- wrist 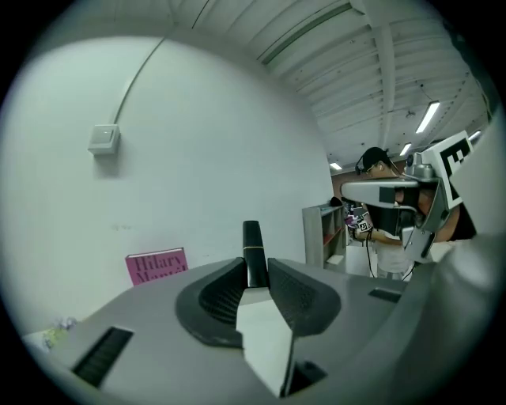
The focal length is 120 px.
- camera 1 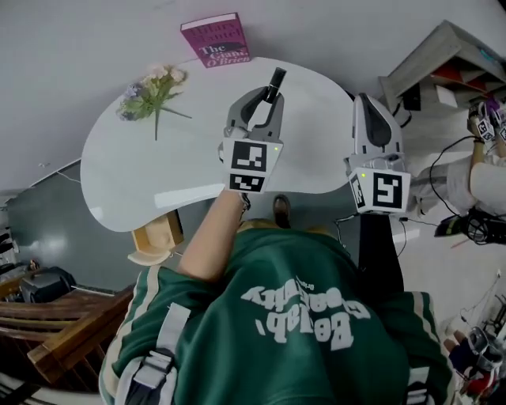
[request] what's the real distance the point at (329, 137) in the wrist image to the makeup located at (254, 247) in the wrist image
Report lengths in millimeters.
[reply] 3262 mm.
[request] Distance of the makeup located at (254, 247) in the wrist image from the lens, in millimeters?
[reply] 120 mm.
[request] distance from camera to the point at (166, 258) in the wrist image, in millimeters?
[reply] 251 mm.
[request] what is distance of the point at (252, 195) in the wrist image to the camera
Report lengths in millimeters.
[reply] 547 mm.
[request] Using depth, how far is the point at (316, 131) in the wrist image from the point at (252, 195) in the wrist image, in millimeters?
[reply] 1434 mm.
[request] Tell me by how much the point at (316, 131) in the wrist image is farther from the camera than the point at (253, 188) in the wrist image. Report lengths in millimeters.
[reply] 759 mm.
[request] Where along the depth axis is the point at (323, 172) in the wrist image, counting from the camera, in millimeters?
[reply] 1241 mm.
